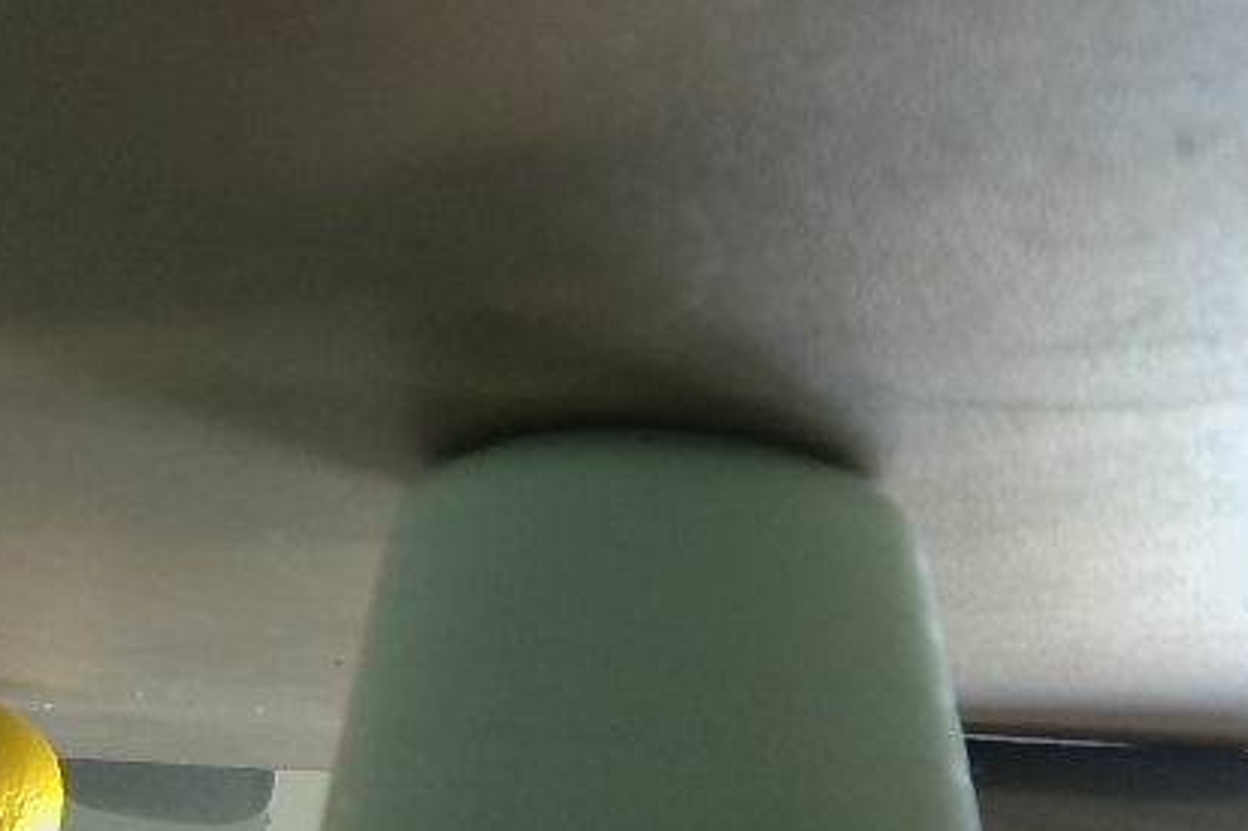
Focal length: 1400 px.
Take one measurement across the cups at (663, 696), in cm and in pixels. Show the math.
Physical size ≈ 5.7 cm
Opposite edges: (352, 696), (953, 696)
Size in pixels = 953 - 352 = 601 px
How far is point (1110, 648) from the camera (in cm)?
24.4
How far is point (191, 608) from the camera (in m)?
0.27
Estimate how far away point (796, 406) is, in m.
0.13
